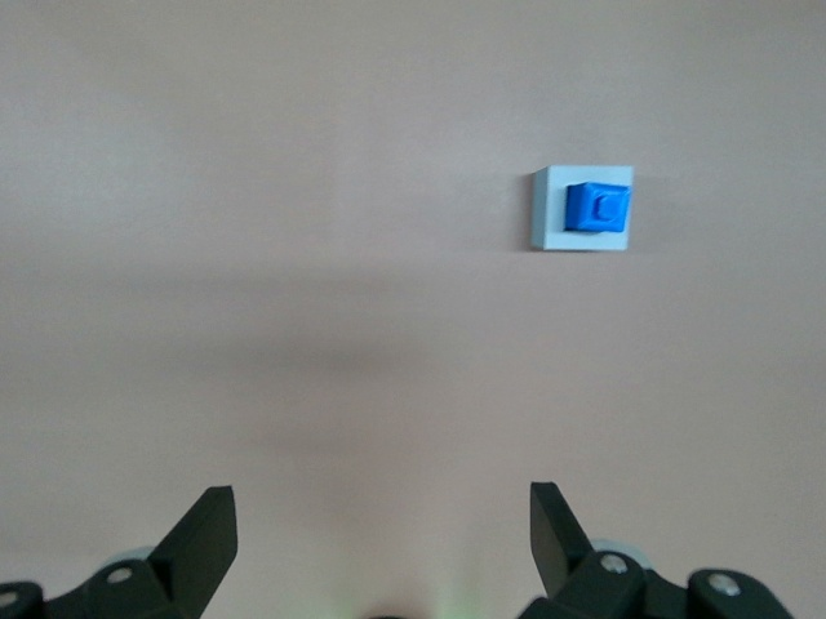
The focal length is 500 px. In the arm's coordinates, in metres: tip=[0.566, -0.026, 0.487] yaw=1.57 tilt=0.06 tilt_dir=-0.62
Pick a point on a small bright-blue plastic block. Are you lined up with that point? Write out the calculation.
Small bright-blue plastic block: pixel (595, 205)
Where the gripper would land: (426, 283)
Offset right in the image ≈ 0.175 m
Offset up in the image ≈ 0.091 m
Image right, in the arm's axes = (cos(yaw), sin(yaw)) = (cos(1.57), sin(1.57)) = (0.001, 1.000)
Image up, in the arm's axes = (-sin(yaw), cos(yaw)) = (-1.000, 0.001)
Move = offset right · image right + offset up · image up = 0.175 · (0.001, 1.000) + 0.091 · (-1.000, 0.001) = (-0.091, 0.175) m
New position = tip + move = (0.566, -0.026) + (-0.091, 0.175) = (0.475, 0.149) m
Distance to move = √((-0.091)² + 0.175²) = 0.197 m
Lined up (within 0.02 m)? 0.197 ≥ 0.02, so no
